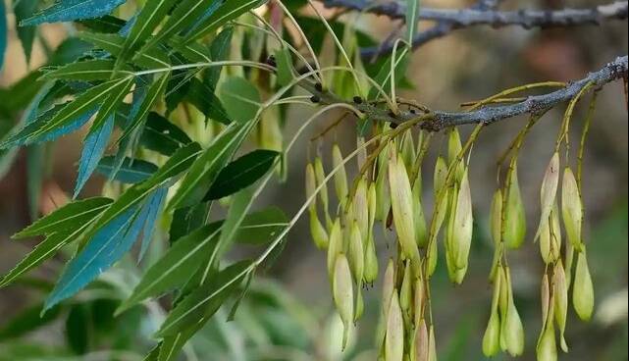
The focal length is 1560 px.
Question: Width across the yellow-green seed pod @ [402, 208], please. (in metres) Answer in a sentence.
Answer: Measured across, the yellow-green seed pod @ [402, 208] comes to 0.007 metres.

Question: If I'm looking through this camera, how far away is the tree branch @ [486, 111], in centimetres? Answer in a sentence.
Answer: The tree branch @ [486, 111] sits 53.4 centimetres from the camera.

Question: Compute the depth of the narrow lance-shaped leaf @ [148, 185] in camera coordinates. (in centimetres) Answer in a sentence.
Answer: The camera is separated from the narrow lance-shaped leaf @ [148, 185] by 49.1 centimetres.

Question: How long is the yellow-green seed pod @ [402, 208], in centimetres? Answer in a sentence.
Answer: Tip to tip, the yellow-green seed pod @ [402, 208] measures about 3.6 centimetres.

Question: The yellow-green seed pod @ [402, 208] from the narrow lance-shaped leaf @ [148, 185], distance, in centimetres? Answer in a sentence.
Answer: A string stretched from the yellow-green seed pod @ [402, 208] to the narrow lance-shaped leaf @ [148, 185] would measure 8.5 centimetres.

